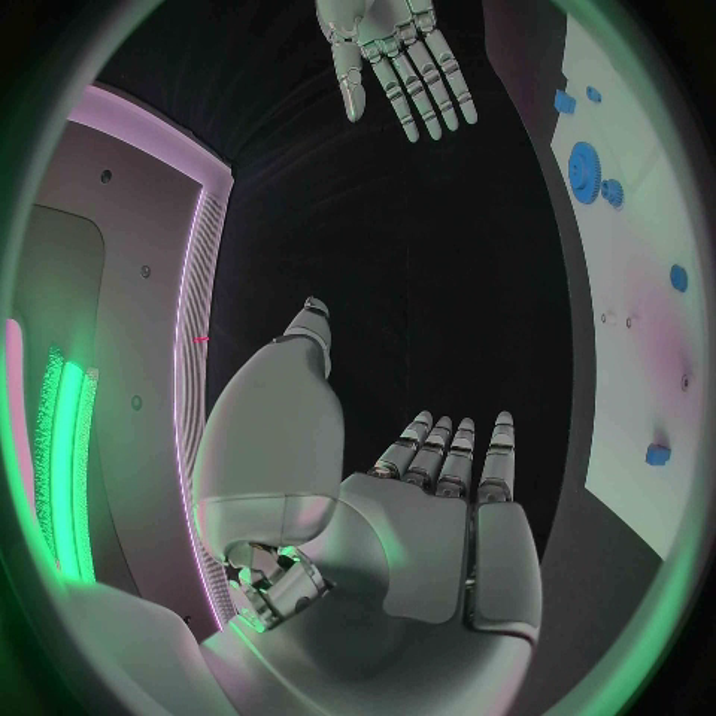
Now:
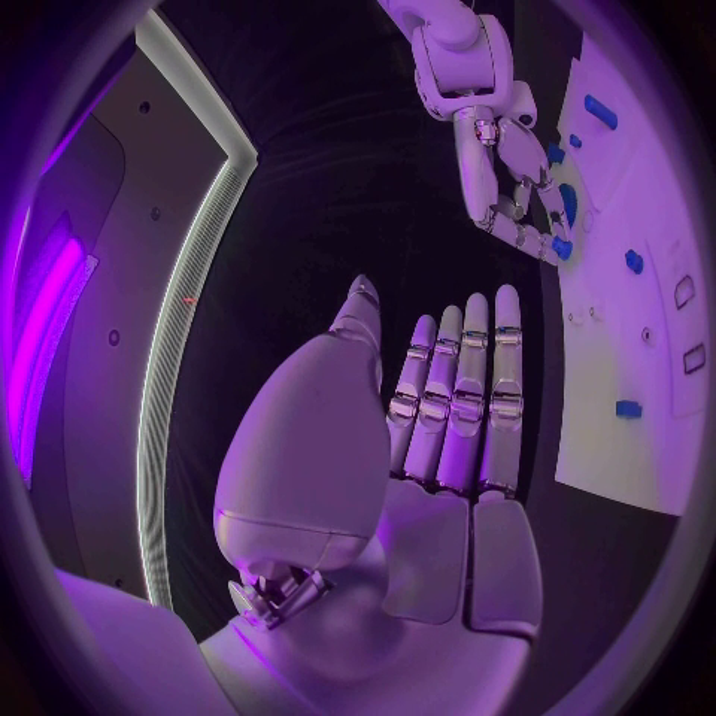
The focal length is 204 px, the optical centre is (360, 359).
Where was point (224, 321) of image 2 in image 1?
[237, 351]
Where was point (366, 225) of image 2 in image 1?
[357, 212]
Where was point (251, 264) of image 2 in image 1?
[250, 286]
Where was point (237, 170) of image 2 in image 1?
[215, 194]
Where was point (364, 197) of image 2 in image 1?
[349, 181]
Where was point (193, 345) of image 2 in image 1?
[212, 381]
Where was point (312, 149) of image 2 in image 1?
[285, 146]
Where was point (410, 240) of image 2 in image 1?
[407, 216]
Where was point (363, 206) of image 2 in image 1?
[350, 192]
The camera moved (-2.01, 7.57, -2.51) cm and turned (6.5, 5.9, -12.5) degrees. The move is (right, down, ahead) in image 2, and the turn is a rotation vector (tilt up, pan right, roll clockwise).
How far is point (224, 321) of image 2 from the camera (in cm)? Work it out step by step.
Match in image 1: (237, 351)
Lens distortion: too large to triangulate
Estimated depth ≈ 89.2 cm
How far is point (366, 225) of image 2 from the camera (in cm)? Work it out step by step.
Match in image 1: (357, 212)
Lens distortion: too large to triangulate
Estimated depth ≈ 78.7 cm
